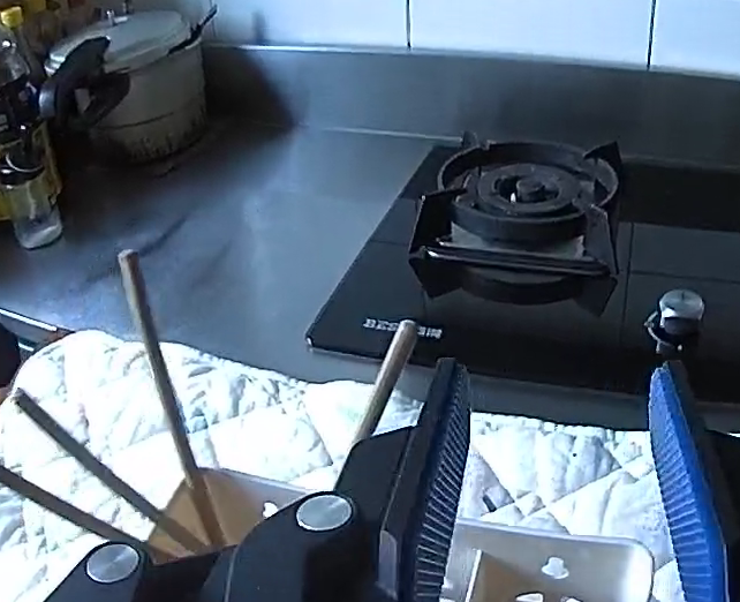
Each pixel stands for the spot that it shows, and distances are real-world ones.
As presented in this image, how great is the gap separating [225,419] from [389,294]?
0.705 ft

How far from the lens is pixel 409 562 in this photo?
83 millimetres

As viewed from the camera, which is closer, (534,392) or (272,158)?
(534,392)

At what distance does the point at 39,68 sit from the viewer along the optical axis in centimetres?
84.1

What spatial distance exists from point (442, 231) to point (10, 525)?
49.1 cm

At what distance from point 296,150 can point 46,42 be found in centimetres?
44.7

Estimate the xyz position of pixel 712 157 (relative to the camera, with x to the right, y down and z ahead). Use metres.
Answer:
(0.442, -0.183, 0.832)

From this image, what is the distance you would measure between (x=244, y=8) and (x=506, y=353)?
2.285 ft

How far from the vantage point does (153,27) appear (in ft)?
2.96

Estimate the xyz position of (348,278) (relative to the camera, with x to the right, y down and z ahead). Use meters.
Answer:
(-0.021, -0.022, 0.700)

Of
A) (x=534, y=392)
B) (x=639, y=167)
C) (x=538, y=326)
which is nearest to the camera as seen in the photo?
(x=534, y=392)

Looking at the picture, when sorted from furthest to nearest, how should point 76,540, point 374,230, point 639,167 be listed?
point 639,167, point 374,230, point 76,540

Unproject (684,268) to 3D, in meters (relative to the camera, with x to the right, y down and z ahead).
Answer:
(0.310, -0.029, 0.658)

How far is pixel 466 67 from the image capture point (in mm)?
896

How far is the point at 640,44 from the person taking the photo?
813mm

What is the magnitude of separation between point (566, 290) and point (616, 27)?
0.39 m

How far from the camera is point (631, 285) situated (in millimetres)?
645

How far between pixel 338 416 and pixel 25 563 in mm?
258

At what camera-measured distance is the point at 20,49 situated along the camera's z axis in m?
0.80

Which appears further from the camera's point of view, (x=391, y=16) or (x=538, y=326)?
(x=391, y=16)

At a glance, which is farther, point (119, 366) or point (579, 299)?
point (579, 299)

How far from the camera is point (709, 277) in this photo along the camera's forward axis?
0.64 metres

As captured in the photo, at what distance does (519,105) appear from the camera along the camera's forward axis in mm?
897
